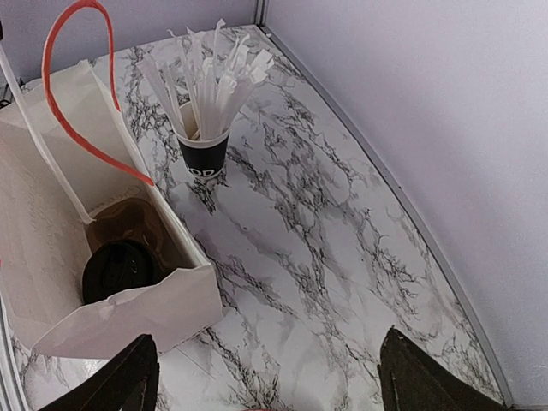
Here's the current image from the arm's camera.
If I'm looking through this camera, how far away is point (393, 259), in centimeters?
45.3
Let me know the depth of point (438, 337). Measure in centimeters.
39.3
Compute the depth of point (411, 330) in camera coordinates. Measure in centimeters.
39.5
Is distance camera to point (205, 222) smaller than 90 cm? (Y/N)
Y.
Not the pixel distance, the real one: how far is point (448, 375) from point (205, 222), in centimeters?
40.9
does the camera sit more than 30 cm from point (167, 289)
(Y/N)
N.
